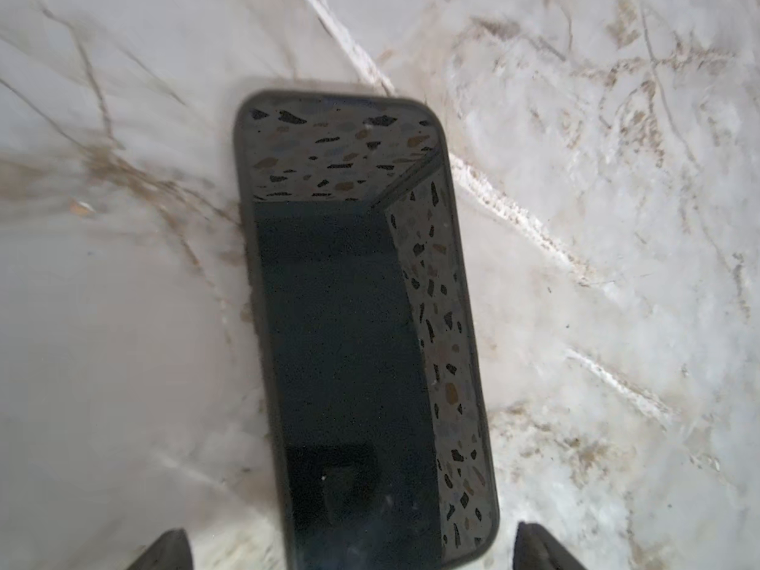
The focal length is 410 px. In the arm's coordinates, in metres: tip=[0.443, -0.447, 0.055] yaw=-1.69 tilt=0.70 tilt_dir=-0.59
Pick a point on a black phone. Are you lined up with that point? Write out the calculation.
Black phone: pixel (348, 326)
Going straight down, the gripper lands at: (308, 515)
Offset right in the image ~ 0.013 m
Offset up in the image ~ 0.054 m
Image right, in the arm's axes = (cos(yaw), sin(yaw)) = (cos(-1.69), sin(-1.69)) = (-0.119, -0.993)
Image up, in the arm's axes = (-sin(yaw), cos(yaw)) = (0.993, -0.119)
Move = offset right * image right + offset up * image up = 0.013 * (-0.119, -0.993) + 0.054 * (0.993, -0.119) = (0.052, -0.019) m
New position = tip + move = (0.443, -0.447) + (0.052, -0.019) = (0.495, -0.466) m
Length of the move = sqrt(0.052**2 + (-0.019)**2) = 0.055 m
Lined up (within 0.02 m)? 0.055 >= 0.02, so no
